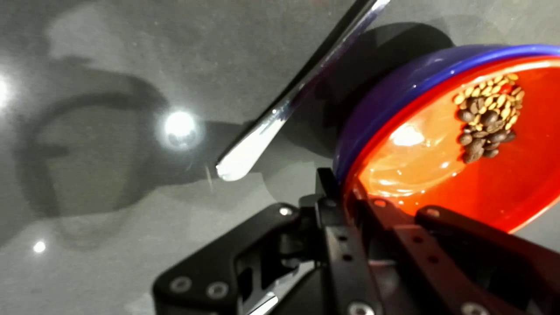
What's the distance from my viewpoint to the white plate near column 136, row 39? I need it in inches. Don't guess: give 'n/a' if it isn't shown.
n/a
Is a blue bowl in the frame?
yes
